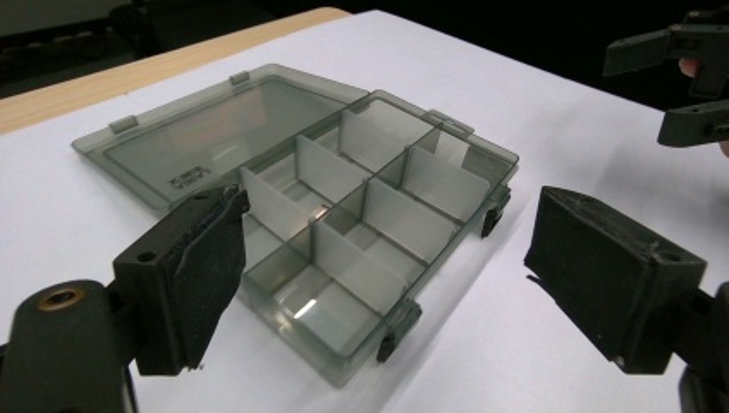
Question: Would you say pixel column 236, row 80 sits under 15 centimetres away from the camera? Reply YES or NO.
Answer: NO.

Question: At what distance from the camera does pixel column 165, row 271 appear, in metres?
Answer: The camera is 0.066 metres from pixel column 165, row 271.

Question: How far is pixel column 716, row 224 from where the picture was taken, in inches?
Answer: Estimated at 11.9 inches.

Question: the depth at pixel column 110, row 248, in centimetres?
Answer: 22.6 centimetres from the camera.

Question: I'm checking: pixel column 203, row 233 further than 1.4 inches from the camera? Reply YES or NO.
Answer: YES.

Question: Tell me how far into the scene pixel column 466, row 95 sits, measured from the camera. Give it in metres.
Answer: 0.411 metres from the camera.

